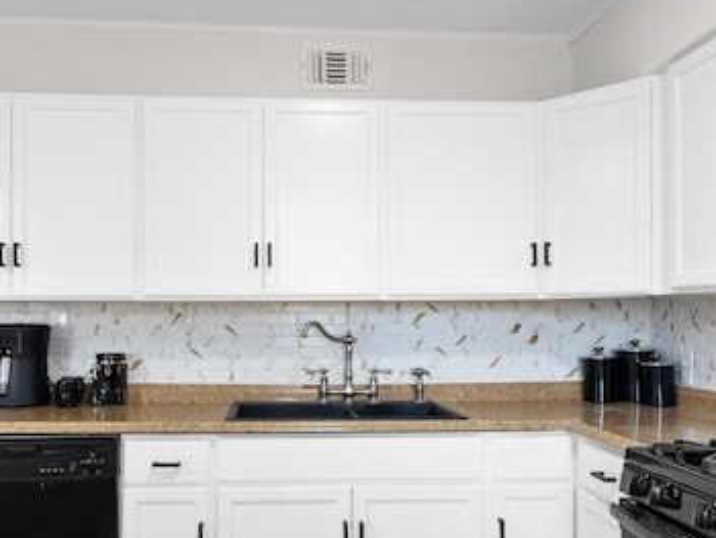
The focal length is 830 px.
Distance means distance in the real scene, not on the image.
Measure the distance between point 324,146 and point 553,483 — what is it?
1472 mm

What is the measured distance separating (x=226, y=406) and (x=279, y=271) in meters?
0.62

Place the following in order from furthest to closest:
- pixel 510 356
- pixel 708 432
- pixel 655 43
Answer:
pixel 510 356
pixel 655 43
pixel 708 432

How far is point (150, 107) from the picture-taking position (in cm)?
309

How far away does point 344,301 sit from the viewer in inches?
131

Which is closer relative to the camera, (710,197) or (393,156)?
(710,197)

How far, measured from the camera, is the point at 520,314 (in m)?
3.57

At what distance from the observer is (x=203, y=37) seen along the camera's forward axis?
352 centimetres

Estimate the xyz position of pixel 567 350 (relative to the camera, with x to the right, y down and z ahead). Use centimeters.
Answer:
(88, 35, 357)

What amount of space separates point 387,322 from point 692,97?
1435 millimetres

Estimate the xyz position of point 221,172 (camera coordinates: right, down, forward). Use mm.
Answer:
(-512, -358, 3120)

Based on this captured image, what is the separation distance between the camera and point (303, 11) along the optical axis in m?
3.38

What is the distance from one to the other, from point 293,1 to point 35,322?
1.65 metres

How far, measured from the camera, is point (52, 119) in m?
3.05

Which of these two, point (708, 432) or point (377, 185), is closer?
point (708, 432)

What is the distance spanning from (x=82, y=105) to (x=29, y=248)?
0.57m

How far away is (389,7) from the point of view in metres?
3.37

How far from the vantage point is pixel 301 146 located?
3161 millimetres

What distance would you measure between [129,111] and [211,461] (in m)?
1.33

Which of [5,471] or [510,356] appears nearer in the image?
[5,471]

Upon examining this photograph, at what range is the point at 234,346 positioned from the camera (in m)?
3.42

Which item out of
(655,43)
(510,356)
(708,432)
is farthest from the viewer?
(510,356)

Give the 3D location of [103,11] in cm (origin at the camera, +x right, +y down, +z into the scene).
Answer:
(-102, -102, 332)
